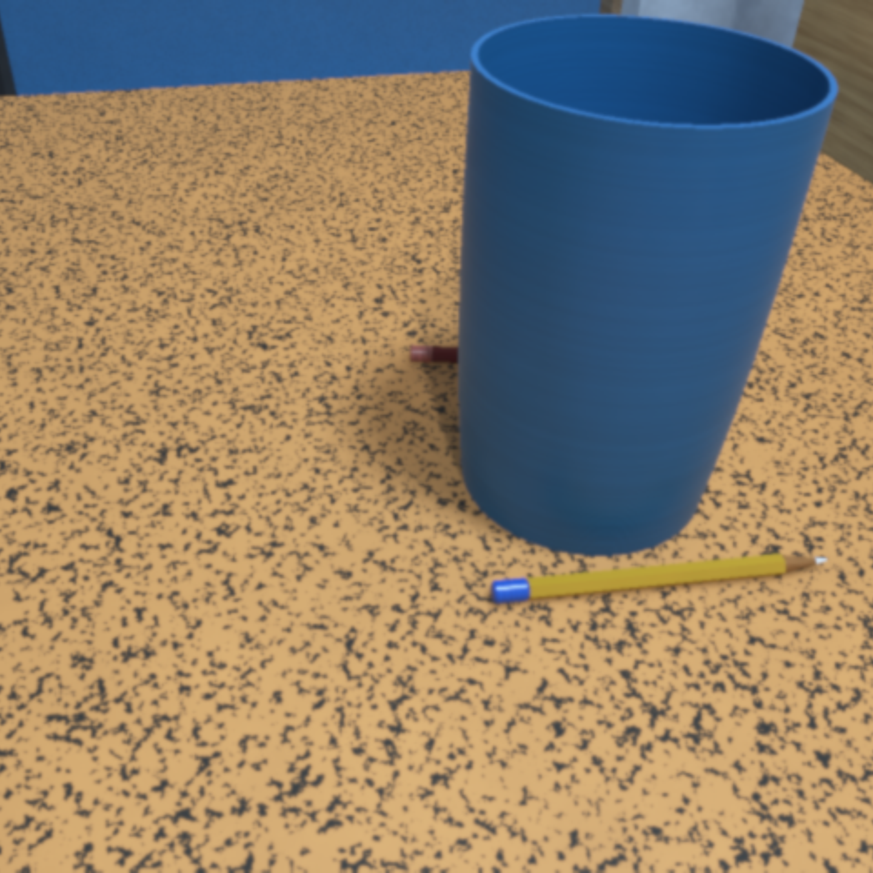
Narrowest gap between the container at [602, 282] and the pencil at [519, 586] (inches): 0.5 inches
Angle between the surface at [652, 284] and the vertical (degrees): 1 degree
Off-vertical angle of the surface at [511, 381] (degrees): 2 degrees
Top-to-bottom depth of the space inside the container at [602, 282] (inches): 7.3 inches
